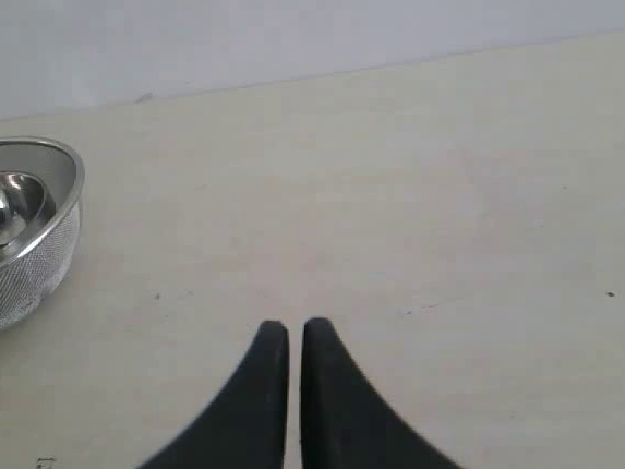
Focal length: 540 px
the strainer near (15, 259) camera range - 31.1 centimetres
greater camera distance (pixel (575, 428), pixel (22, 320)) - Pixel (22, 320)
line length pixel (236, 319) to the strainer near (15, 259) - 13.4 centimetres
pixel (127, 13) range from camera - 59.3 centimetres
